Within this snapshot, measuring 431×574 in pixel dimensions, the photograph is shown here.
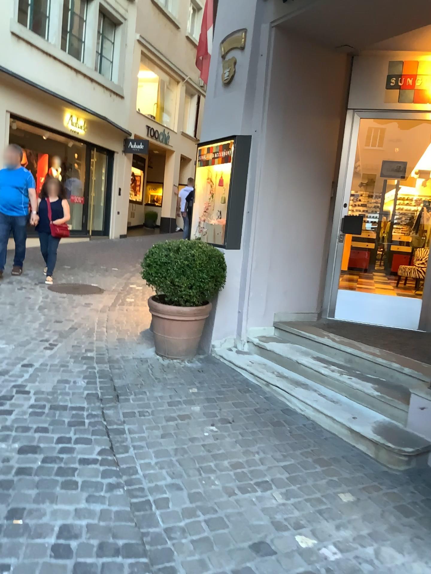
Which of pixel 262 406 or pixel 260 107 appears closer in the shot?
pixel 262 406

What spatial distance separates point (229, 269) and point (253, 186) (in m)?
0.75

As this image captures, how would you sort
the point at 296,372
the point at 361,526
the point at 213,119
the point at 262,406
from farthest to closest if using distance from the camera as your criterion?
the point at 213,119, the point at 296,372, the point at 262,406, the point at 361,526

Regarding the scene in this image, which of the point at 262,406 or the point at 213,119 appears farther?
the point at 213,119

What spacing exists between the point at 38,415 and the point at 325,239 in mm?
3072

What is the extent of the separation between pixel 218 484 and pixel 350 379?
1424mm

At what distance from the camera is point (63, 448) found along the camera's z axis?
8.05 ft

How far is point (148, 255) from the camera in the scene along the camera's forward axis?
3990 mm

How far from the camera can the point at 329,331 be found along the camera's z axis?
4219mm

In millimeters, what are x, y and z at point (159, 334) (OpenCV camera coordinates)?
(-468, 453, 4059)

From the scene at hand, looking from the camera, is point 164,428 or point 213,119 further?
point 213,119

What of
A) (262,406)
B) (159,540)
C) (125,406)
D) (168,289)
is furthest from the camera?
(168,289)

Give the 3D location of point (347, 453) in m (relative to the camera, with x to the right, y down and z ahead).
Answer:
(0.76, 0.98, 2.72)

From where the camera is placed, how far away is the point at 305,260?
454 cm

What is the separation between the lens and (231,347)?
4215 millimetres

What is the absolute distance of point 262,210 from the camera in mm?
4148

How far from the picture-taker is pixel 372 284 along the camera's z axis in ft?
15.9

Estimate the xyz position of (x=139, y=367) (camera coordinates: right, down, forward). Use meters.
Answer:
(-0.60, 0.69, 3.78)

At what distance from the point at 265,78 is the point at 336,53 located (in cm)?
89

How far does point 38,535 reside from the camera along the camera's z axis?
5.95 feet

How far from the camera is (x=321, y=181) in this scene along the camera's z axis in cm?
453

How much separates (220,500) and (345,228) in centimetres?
330

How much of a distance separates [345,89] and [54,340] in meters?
3.54
